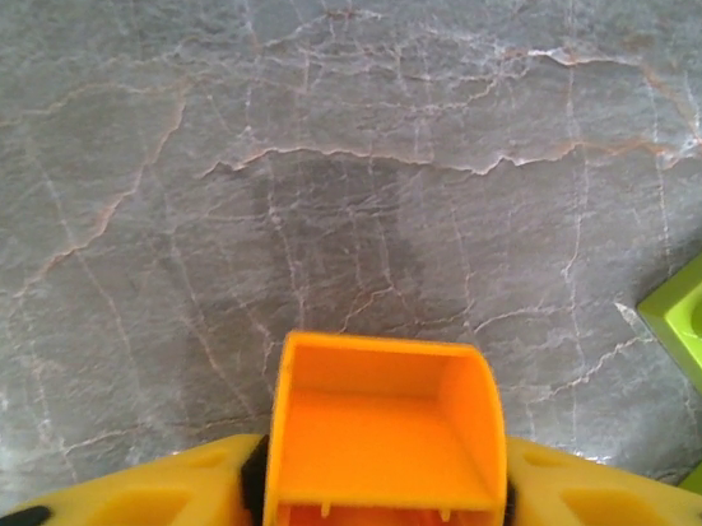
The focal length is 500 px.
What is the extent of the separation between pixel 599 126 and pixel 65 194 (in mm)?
109

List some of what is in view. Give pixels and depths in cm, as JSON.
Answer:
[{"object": "tabletop", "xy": [347, 157], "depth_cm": 10.1}, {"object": "orange brick", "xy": [385, 424], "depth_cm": 8.3}]

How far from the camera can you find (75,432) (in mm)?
104

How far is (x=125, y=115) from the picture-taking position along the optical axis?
98mm

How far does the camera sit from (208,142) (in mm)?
100

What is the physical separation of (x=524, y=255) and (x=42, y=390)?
10.4cm

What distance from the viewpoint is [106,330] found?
0.103 meters

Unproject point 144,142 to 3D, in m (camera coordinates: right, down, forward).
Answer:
(-0.040, -0.024, 0.099)

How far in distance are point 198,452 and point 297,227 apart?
0.046 metres

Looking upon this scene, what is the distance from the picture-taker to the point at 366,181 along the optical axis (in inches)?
4.01

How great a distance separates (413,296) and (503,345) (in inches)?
0.90

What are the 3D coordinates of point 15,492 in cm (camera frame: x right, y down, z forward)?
(-7.0, 4.8, 10.5)

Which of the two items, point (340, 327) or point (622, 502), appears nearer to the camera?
point (622, 502)

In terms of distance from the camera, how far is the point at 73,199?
0.100m

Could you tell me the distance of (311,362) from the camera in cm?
8.3

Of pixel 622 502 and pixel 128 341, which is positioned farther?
pixel 128 341

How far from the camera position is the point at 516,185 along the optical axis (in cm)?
10.3

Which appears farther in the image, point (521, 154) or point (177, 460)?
point (521, 154)
